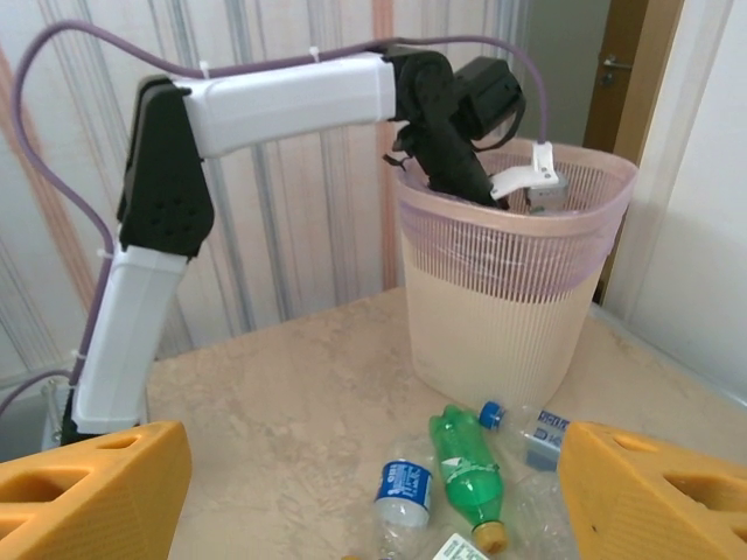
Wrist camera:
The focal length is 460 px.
[request] Would you need to slide right to line up with the bin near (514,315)?
[reply] Yes
[request] How far left or right, up or down, and forward or back must the fingertips move to reach the green bottle in inches? Reply in plain English.
[reply] The three-part move needed to put the fingertips on the green bottle is 3.9 inches to the right, 12.6 inches down and 10.4 inches forward.
[request] Forward gap along the gripper's axis between gripper tips and the bin in inches? Reply in plain English.
[reply] Moving straight along its axis, the tool tip reaches the level of the bin after 14.2 inches.
